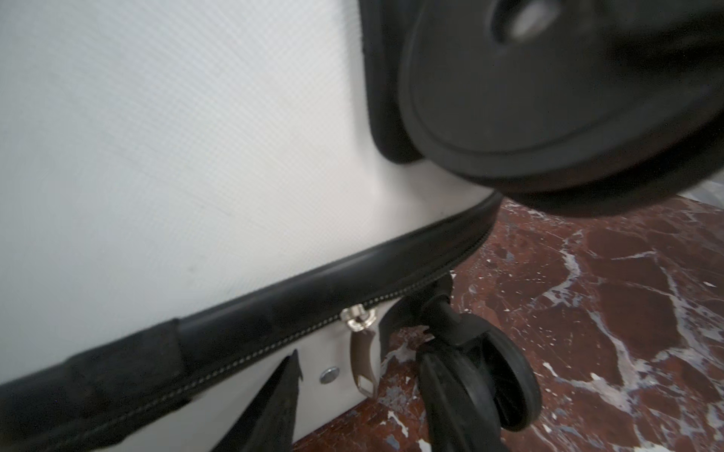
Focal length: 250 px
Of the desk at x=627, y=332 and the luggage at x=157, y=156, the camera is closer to the luggage.
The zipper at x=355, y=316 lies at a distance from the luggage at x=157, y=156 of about 2.7 inches.
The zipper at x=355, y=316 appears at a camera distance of 3.4 inches.
